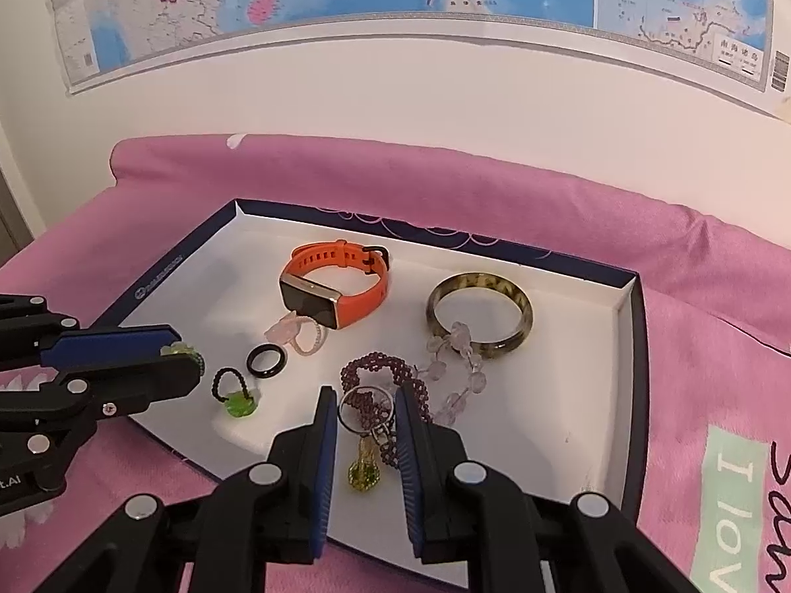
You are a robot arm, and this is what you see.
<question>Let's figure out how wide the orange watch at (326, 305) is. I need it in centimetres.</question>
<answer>6.3 cm</answer>
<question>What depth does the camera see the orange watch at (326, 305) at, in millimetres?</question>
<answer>223 mm</answer>
